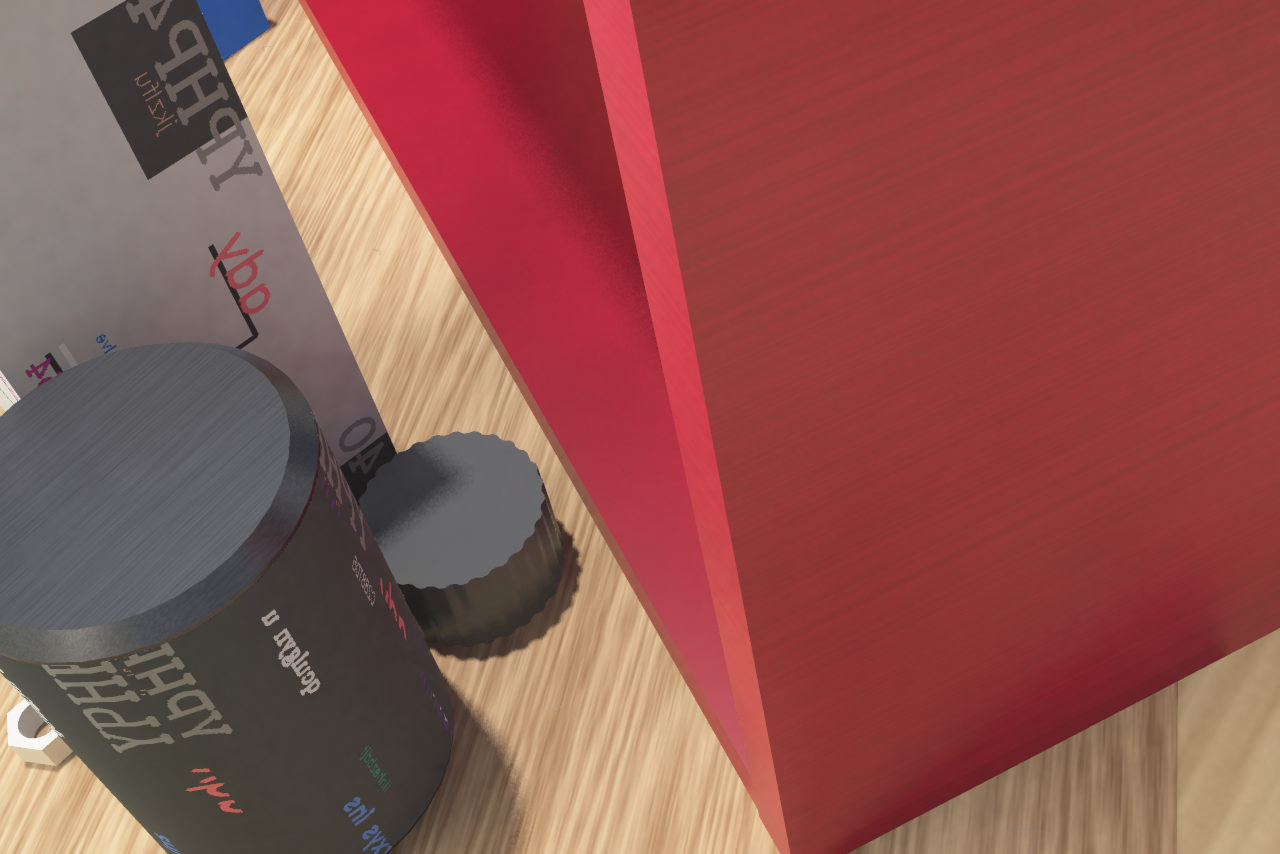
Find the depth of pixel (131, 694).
~0.271 m.
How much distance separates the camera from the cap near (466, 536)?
~0.368 m.
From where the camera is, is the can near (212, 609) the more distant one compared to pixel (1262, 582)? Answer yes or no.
No.
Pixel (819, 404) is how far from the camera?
~0.219 m.
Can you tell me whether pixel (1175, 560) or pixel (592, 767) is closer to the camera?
Pixel (1175, 560).
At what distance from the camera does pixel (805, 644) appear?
~0.263 m.
